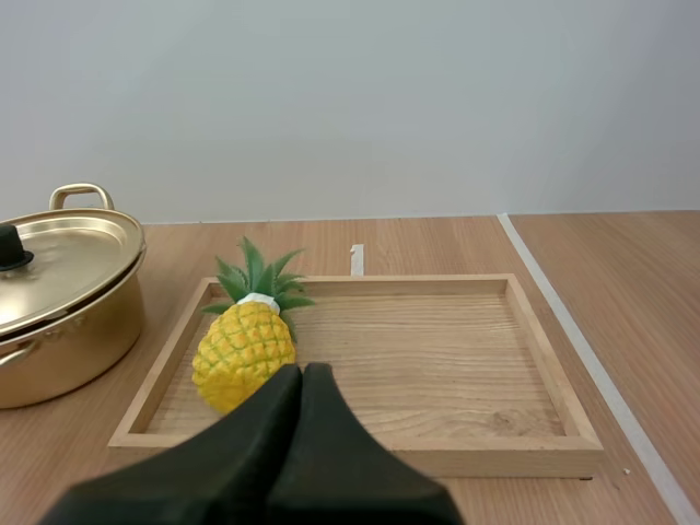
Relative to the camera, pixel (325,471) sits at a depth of 0.06 m.
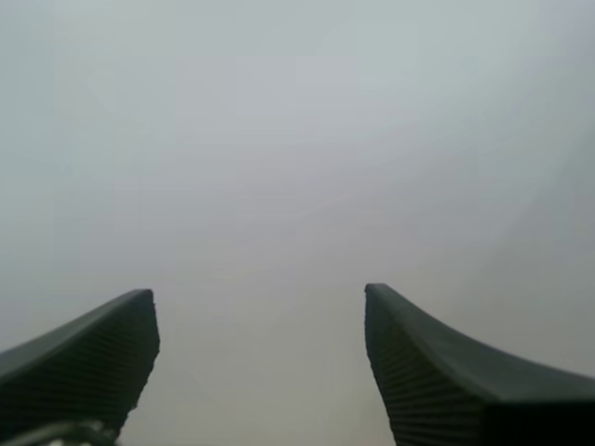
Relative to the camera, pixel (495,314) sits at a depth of 0.49 m.
